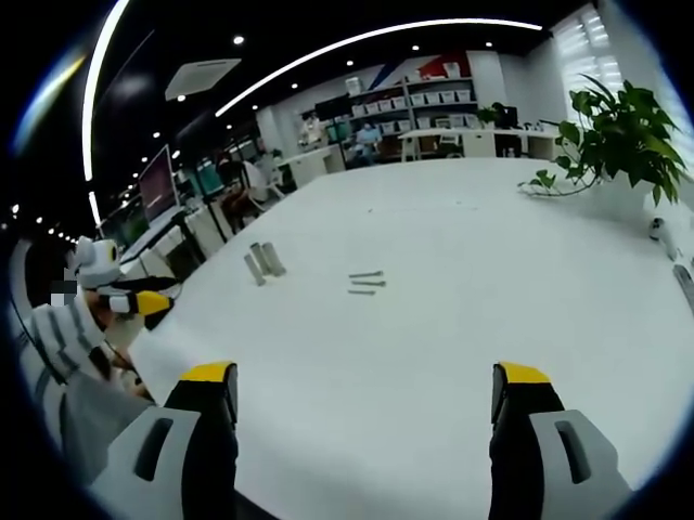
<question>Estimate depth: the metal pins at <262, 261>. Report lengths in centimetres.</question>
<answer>42 cm</answer>
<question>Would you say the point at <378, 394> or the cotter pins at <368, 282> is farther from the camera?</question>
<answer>the cotter pins at <368, 282></answer>
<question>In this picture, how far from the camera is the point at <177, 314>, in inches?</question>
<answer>16 in</answer>
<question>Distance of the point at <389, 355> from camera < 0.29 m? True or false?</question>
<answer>true</answer>
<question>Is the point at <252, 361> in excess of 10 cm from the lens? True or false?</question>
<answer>true</answer>
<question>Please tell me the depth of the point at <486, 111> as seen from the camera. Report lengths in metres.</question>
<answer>2.20 m</answer>
